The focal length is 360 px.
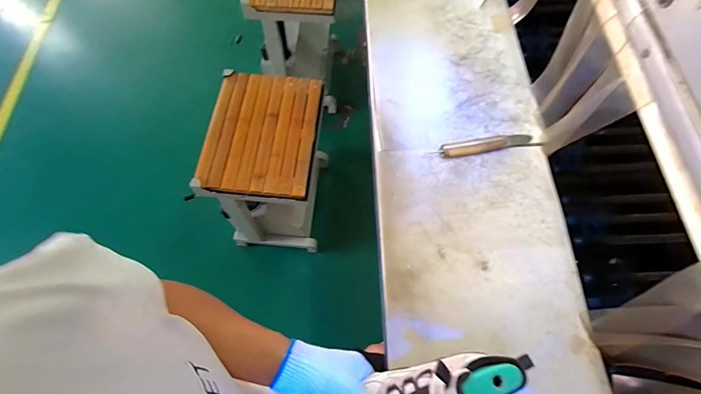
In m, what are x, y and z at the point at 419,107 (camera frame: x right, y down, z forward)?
(0.130, -0.170, 0.685)

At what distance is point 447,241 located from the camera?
0.580m

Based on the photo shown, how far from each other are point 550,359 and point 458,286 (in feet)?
0.502

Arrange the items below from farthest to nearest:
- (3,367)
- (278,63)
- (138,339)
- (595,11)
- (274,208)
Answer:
1. (278,63)
2. (274,208)
3. (595,11)
4. (138,339)
5. (3,367)

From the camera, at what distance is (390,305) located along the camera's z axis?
542 millimetres

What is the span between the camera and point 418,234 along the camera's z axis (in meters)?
0.583

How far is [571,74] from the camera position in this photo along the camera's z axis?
0.580m

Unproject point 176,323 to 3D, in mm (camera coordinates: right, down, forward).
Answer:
(-169, 123, 353)

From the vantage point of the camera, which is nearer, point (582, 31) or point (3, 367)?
point (3, 367)

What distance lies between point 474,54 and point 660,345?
57.2cm

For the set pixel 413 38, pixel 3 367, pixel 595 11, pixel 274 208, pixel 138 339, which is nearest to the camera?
pixel 3 367

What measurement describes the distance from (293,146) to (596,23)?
67.2cm

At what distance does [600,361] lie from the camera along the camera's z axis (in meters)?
0.506

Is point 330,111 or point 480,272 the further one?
point 330,111

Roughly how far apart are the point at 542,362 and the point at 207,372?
439 millimetres

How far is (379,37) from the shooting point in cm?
74.7

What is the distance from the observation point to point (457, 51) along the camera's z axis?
0.740m

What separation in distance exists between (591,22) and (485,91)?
200 millimetres

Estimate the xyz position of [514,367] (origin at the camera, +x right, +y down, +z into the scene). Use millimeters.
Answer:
(188, 196, 418)

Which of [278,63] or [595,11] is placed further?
[278,63]

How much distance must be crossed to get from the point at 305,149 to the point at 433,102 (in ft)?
1.252

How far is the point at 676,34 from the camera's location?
399 mm

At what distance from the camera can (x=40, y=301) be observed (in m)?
0.228
